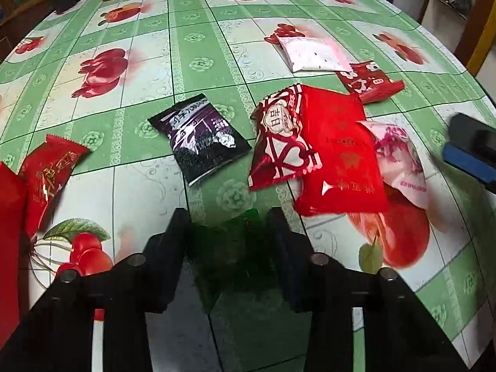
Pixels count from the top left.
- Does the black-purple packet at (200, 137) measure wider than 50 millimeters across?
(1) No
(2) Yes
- 1
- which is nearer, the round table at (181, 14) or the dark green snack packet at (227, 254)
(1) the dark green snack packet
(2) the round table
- 1
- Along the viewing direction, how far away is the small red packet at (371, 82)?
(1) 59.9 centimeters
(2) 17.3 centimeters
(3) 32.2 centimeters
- 2
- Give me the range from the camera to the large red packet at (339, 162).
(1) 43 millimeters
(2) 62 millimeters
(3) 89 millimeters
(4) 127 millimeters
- 4
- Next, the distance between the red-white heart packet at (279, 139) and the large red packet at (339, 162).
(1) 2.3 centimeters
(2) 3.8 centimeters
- 2
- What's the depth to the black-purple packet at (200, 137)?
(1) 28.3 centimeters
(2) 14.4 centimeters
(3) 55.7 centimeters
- 2
